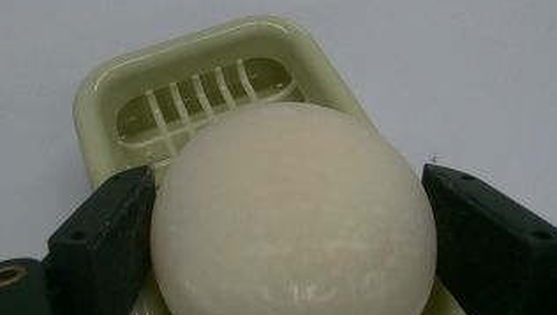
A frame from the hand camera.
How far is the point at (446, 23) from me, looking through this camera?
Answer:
The point at (446, 23) has a depth from the camera of 19.0cm.
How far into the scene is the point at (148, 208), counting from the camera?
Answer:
The distance between the lens and the point at (148, 208) is 8.4cm.
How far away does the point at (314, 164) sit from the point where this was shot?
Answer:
The estimated depth of the point at (314, 164) from the camera is 7.9cm.
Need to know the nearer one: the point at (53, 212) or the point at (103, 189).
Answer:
Out of the point at (53, 212) and the point at (103, 189), closest to the camera is the point at (103, 189).
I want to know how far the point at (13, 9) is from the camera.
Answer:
Along the camera's viewing axis, the point at (13, 9) is 17.6cm out.
